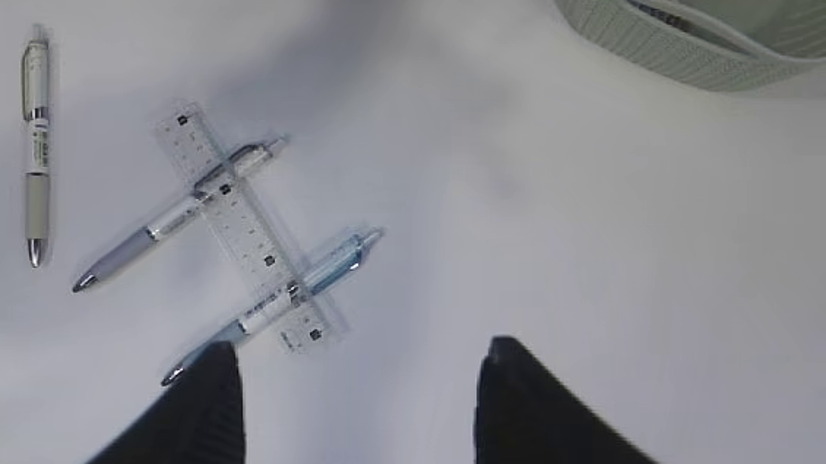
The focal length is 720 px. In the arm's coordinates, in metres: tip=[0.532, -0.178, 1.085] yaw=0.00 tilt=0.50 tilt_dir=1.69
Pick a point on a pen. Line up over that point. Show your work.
Pen: at (350, 255)
Going straight down, the gripper lands at: (377, 288)
Offset right in the image ≈ -0.016 m
Offset up in the image ≈ 0.019 m
Image right, in the arm's axes = (cos(yaw), sin(yaw)) = (cos(0.00), sin(0.00)) = (1.000, 0.000)
Image up, in the arm's axes = (-sin(yaw), cos(yaw)) = (0.000, 1.000)
Move = offset right × image right + offset up × image up = -0.016 × (1.000, 0.000) + 0.019 × (0.000, 1.000) = (-0.016, 0.019) m
New position = tip + move = (0.532, -0.178) + (-0.016, 0.019) = (0.516, -0.159) m
Length of the move = √((-0.016)² + 0.019²) = 0.025 m
Lined up before the move (within 0.02 m)? 0.025 ≥ 0.02, so no
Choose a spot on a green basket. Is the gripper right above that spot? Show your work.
Green basket: at (753, 10)
Going straight down, the gripper lands at: (377, 288)
Offset right in the image ≈ 0.227 m
Offset up in the image ≈ 0.166 m
Image right, in the arm's axes = (cos(yaw), sin(yaw)) = (cos(0.00), sin(0.00)) = (1.000, 0.000)
Image up, in the arm's axes = (-sin(yaw), cos(yaw)) = (0.000, 1.000)
Move = offset right × image right + offset up × image up = 0.227 × (1.000, 0.000) + 0.166 × (0.000, 1.000) = (0.227, 0.166) m
New position = tip + move = (0.532, -0.178) + (0.227, 0.166) = (0.759, -0.012) m
Length of the move = √(0.227² + 0.166²) = 0.281 m
Lined up (within 0.02 m)? 0.281 ≥ 0.02, so no
